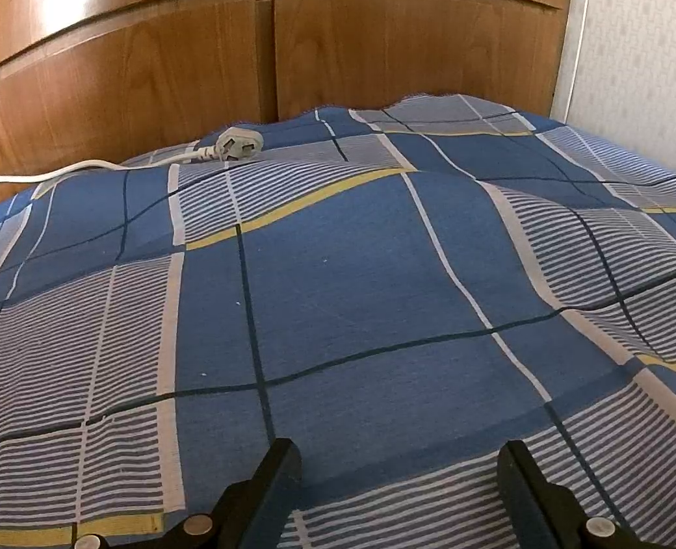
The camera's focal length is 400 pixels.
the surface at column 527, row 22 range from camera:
40.9 centimeters.
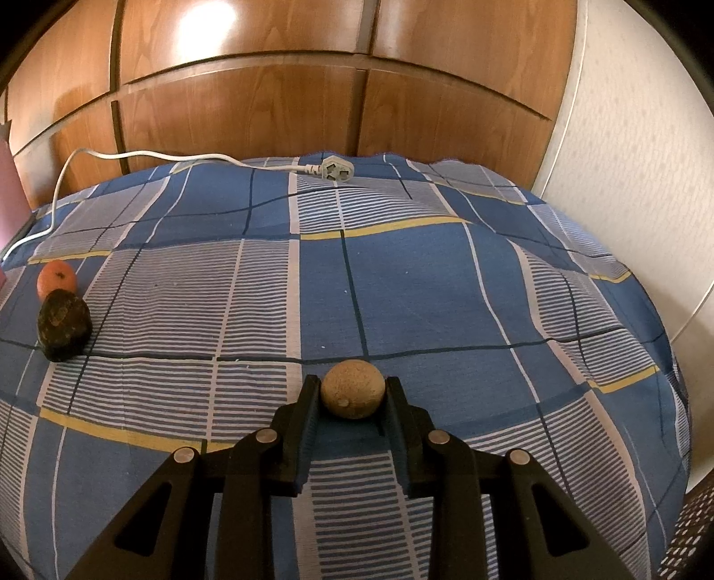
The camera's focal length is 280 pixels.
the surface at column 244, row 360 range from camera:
12.9 centimeters.
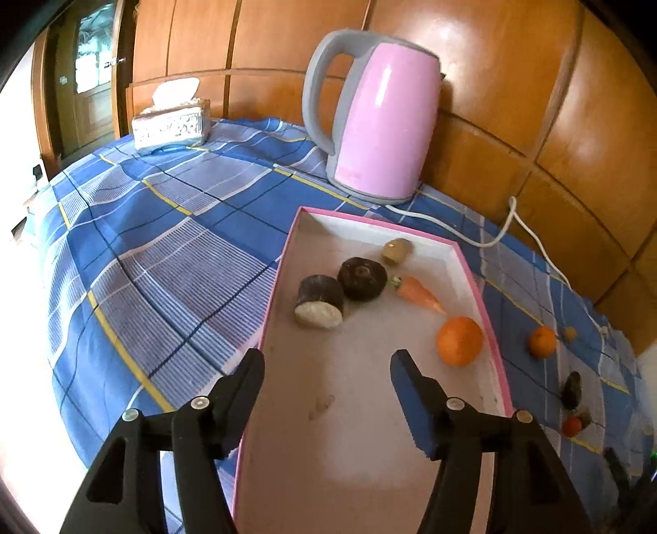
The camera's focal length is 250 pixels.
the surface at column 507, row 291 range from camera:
28.8 centimeters.
